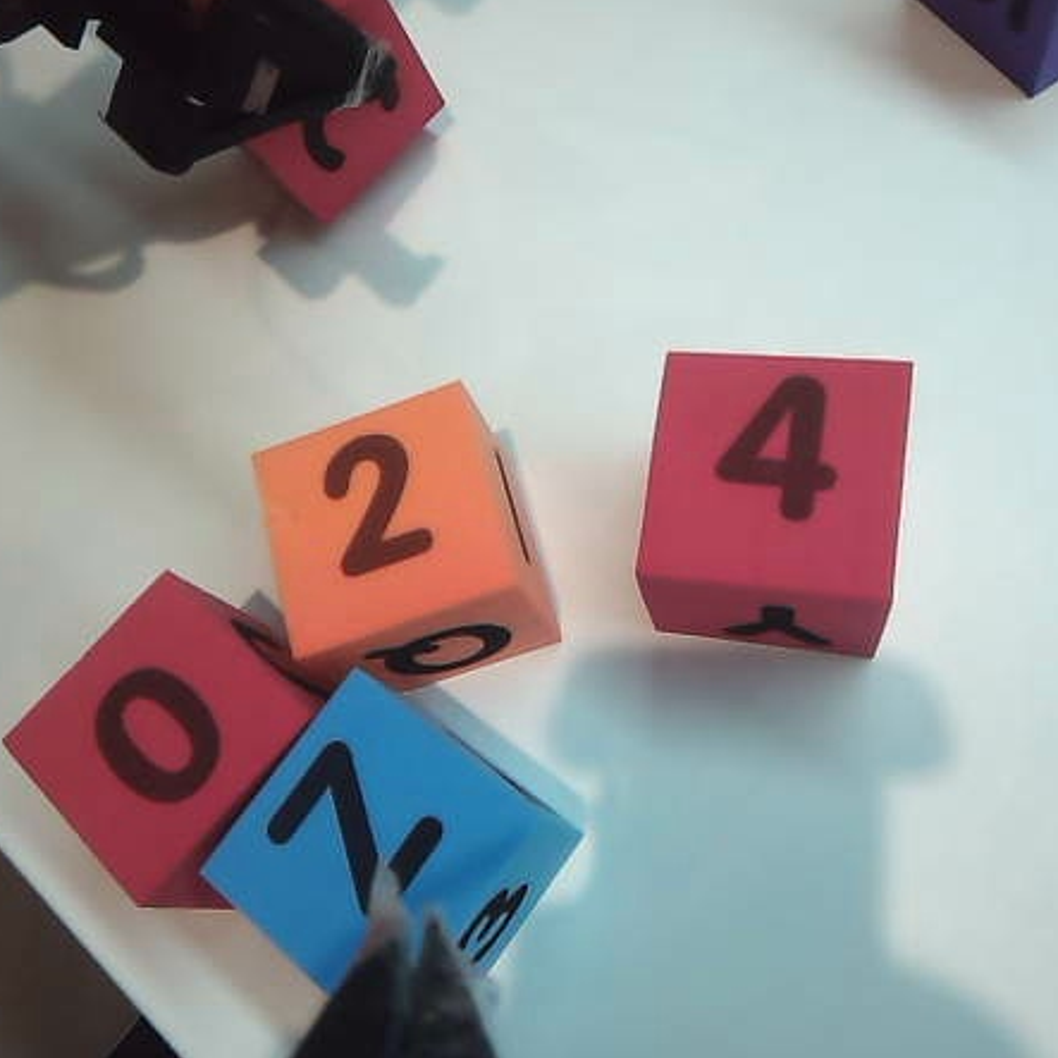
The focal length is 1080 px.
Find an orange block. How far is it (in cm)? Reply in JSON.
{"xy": [411, 581], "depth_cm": 22.6}
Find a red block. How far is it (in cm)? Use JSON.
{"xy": [156, 736], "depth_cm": 22.9}
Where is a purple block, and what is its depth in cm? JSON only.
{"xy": [1037, 13], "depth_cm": 26.5}
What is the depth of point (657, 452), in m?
0.224
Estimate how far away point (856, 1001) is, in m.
0.227
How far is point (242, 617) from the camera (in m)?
0.268
